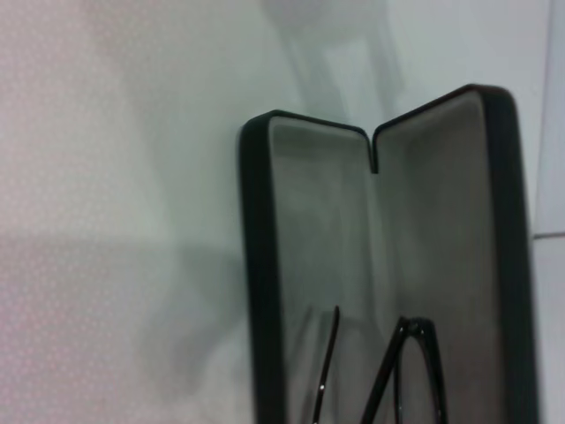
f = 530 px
Between the surface at (542, 73) and the surface at (362, 119), the lens is nearest to the surface at (362, 119).
From the lens, the surface at (214, 327) is about 7.4in away.
From the lens, the surface at (21, 39) is about 5.9in away.
The estimated depth of the surface at (523, 71) from the camera is 17.5in.
